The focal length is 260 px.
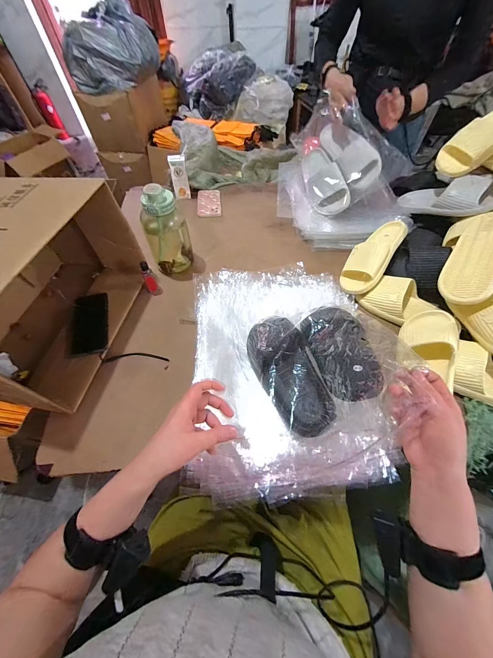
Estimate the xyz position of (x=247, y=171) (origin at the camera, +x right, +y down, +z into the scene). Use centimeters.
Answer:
(0.2, -77.0, 125.3)

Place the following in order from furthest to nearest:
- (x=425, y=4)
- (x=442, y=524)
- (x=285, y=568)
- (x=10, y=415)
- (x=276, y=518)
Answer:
1. (x=10, y=415)
2. (x=425, y=4)
3. (x=276, y=518)
4. (x=285, y=568)
5. (x=442, y=524)

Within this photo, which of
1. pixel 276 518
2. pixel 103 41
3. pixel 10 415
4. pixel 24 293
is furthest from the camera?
pixel 103 41

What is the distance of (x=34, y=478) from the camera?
3.498 ft

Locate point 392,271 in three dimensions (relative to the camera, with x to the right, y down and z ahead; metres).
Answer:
(0.405, -0.160, 0.710)

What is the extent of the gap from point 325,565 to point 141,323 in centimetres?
63.6

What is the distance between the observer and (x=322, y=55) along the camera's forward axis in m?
0.96

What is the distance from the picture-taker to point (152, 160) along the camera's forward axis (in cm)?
208.7

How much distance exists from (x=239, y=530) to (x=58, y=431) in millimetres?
410

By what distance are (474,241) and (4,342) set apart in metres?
1.15

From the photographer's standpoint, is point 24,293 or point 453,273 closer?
point 453,273

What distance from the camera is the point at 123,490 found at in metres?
0.31

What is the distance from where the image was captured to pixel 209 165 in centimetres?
104.8

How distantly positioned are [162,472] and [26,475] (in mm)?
1176

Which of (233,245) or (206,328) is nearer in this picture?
(206,328)

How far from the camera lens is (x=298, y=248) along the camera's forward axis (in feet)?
2.64

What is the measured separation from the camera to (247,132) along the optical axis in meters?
2.18

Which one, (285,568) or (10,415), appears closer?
(285,568)

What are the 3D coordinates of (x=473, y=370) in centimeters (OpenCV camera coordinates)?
(44.6, 8.2, 50.5)

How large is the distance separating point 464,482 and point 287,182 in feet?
3.38

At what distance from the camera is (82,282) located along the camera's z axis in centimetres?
84.3

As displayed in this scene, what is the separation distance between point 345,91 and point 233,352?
0.85 meters

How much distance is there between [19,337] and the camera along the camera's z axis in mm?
667
